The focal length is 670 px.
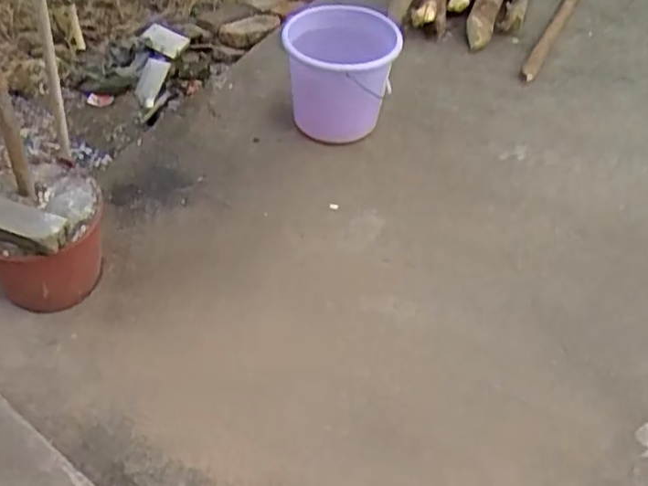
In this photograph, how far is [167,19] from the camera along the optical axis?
90.66 inches

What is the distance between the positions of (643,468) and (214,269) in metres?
1.008

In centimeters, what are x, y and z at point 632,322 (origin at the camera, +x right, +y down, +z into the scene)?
(69.9, 17.9, 155.2)

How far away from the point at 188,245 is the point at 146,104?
68.4 cm

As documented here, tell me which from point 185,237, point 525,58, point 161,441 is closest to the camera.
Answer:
point 161,441

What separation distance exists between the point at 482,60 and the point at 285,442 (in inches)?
51.09

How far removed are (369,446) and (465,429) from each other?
203mm

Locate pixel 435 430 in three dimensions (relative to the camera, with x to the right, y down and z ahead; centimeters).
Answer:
(22.8, 38.6, 139.2)

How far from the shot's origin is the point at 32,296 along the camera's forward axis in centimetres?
137.0

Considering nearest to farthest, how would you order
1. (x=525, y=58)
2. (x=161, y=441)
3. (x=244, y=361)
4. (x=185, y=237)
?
(x=161, y=441)
(x=244, y=361)
(x=185, y=237)
(x=525, y=58)

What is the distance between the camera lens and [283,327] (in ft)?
5.153

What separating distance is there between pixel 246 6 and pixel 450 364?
4.432 ft

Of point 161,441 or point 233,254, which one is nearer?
point 161,441

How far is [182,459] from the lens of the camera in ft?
4.369

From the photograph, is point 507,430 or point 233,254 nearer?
point 507,430

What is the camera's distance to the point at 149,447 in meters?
1.338

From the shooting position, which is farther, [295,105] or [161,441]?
[295,105]

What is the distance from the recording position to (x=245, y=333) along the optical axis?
1.541 metres

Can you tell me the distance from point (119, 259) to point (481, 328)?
86.1cm

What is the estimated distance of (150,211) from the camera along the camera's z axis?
1.690 m

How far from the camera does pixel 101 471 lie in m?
1.285

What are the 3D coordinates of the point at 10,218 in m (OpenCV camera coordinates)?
(-0.606, -0.047, 1.279)

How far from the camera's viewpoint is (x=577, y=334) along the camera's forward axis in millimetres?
1531
